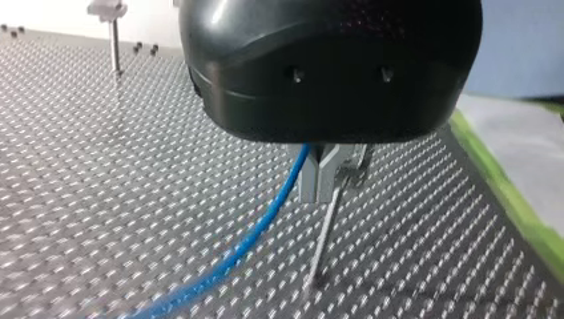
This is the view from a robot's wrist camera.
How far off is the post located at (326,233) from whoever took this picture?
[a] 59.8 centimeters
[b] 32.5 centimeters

b

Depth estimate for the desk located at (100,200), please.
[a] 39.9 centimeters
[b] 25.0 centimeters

a

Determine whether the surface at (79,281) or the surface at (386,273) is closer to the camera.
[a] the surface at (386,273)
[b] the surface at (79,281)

b

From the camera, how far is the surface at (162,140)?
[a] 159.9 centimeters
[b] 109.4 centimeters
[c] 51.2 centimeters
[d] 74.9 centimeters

c

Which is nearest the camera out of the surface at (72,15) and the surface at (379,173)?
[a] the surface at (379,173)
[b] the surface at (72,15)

a

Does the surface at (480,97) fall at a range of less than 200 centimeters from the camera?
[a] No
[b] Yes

b

